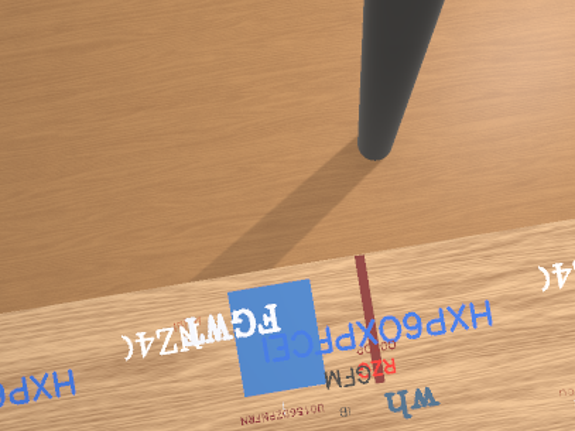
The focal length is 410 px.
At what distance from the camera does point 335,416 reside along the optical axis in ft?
0.751

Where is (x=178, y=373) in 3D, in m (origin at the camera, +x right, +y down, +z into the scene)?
(-0.063, 0.094, 0.247)

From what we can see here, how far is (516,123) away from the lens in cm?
100.3

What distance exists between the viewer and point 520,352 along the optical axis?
21.5cm

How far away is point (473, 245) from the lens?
226 millimetres

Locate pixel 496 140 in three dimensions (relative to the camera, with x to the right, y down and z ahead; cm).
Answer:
(54.1, -19.3, 100.7)

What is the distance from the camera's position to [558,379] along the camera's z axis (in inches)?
8.26

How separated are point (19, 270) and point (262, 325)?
3.757ft

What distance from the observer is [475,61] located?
1.037 meters

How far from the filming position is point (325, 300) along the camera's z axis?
0.237 m

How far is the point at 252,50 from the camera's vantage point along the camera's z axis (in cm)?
113.3

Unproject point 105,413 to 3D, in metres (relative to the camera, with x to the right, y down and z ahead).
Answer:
(-0.106, 0.118, 0.251)

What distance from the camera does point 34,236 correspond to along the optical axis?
3.853ft
